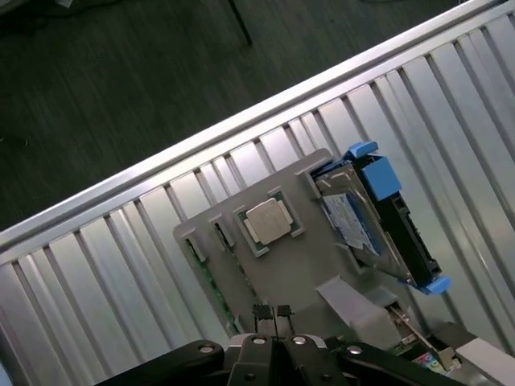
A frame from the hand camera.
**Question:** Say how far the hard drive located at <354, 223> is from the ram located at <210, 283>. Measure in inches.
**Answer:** Somewhere around 6.6 inches.

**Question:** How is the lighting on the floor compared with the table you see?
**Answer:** The floor is much darker.

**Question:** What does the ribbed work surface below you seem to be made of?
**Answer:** Shiny, silvery metal

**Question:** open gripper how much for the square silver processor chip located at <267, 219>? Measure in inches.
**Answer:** About 1.9 inches.

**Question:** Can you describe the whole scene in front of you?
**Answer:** I'm looking down at a ribbed, silvery table with a grey tray on it. The tray holds computer parts, including a square processor chip, narrow green boards in slots and a hard drive in a caddy with blue ends. My dark gripper is at the bottom of the view, and a dark floor shows beyond the table's edge.

